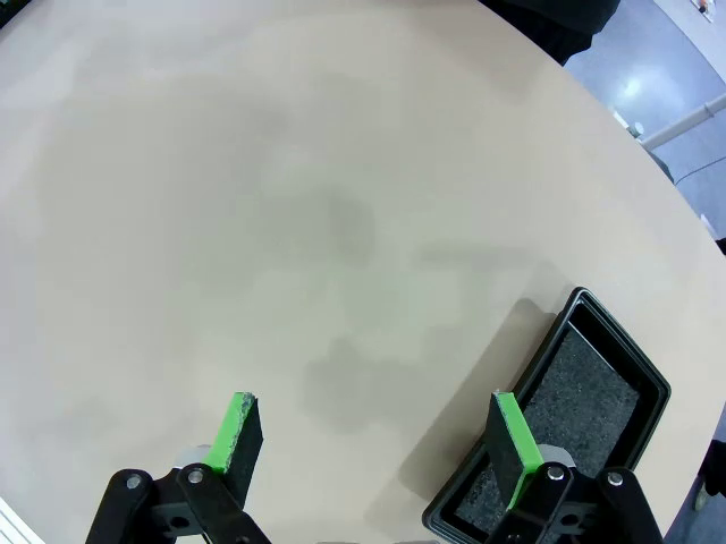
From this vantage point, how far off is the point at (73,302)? about 22.3 cm
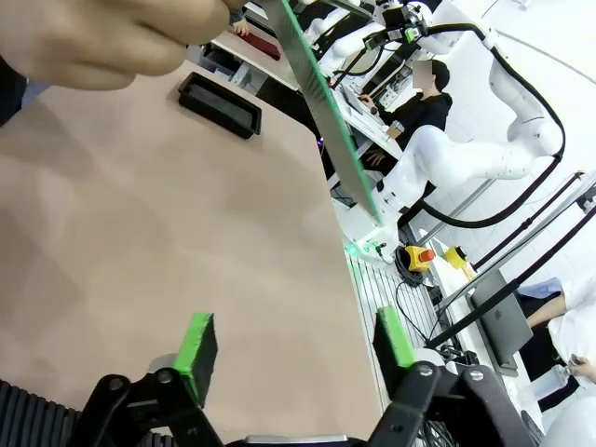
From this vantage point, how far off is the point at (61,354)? about 22.4 cm
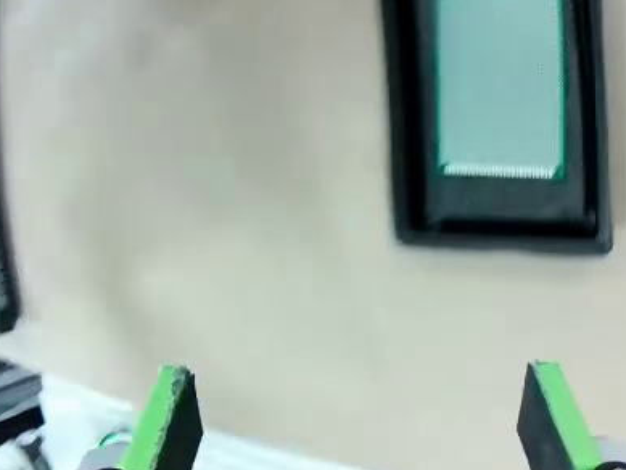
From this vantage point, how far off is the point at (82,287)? about 62.8 cm
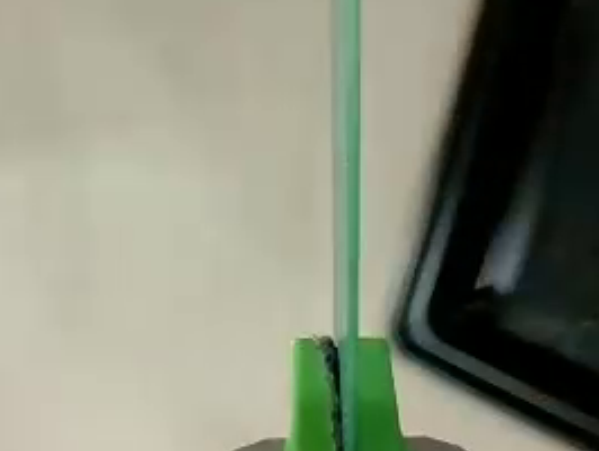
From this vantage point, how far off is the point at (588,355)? about 20.8 cm
